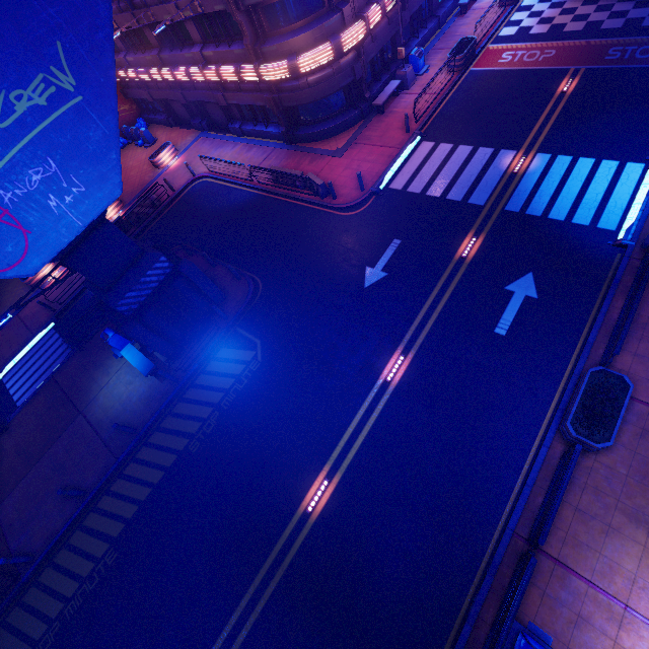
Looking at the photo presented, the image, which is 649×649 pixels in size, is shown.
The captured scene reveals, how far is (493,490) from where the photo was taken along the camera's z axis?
9.41 m

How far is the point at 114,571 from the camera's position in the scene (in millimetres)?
11547

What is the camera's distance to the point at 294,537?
10352 mm

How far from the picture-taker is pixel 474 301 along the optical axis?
40.9 feet

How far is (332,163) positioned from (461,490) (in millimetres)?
17738

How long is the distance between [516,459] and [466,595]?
151 inches

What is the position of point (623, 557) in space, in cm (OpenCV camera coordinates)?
(722, 563, 785)

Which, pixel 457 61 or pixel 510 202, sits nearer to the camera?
pixel 510 202

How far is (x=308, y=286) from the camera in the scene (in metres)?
15.4

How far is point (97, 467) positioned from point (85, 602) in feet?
14.8

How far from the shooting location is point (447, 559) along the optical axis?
896 centimetres

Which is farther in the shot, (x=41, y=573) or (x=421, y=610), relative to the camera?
(x=41, y=573)

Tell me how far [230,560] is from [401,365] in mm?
8674

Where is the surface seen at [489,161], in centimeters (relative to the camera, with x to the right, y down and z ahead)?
(802, -792, 1580)

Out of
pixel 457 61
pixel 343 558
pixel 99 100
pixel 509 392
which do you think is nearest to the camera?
pixel 99 100

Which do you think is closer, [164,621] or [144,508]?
[164,621]

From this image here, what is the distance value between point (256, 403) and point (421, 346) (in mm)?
6904

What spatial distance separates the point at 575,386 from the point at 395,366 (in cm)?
546

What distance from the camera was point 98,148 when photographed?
27.1 ft

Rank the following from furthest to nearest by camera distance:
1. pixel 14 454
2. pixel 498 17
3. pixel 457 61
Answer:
pixel 498 17 → pixel 457 61 → pixel 14 454

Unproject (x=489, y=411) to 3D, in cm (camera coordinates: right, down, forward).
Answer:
(531, 279, 1045)

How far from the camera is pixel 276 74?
1744 cm

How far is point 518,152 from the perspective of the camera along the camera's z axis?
15.5 metres
